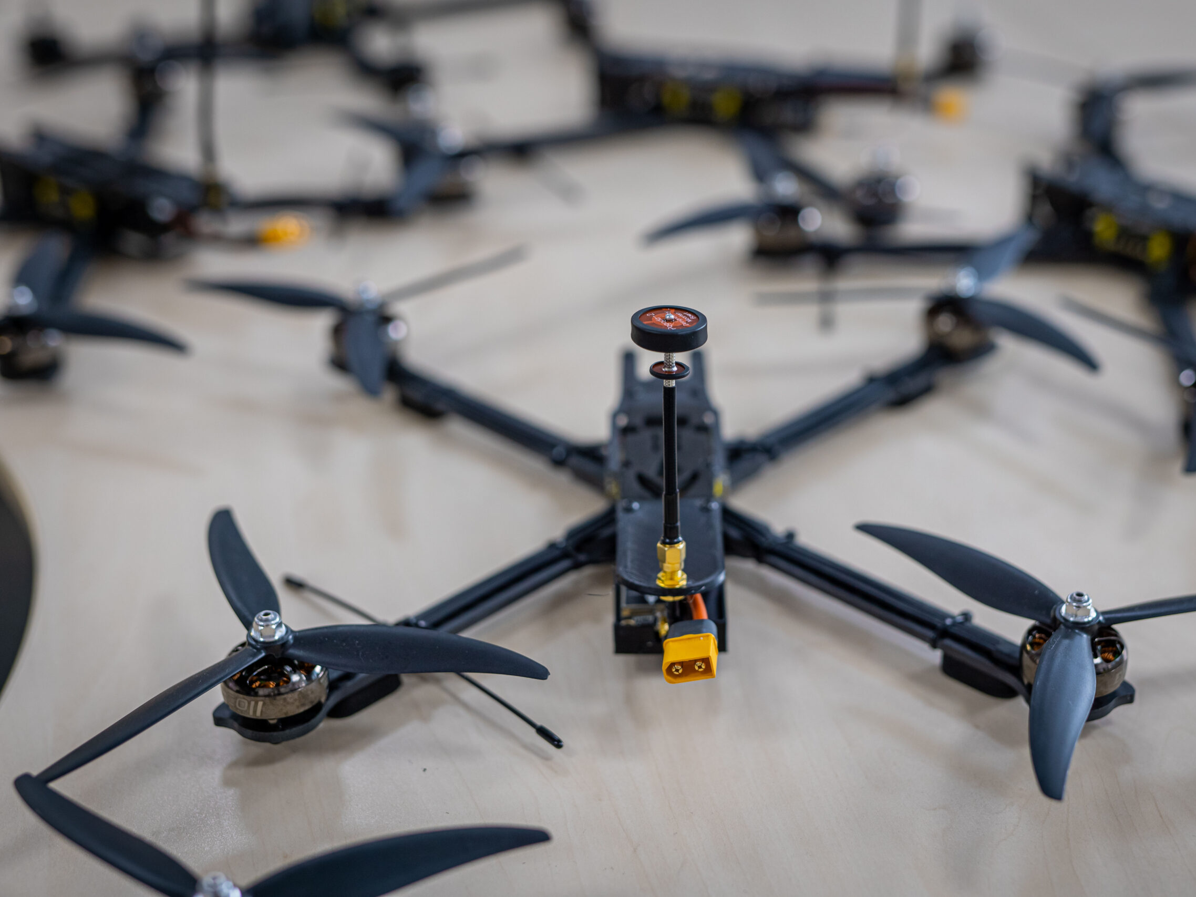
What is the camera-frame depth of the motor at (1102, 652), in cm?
60.1
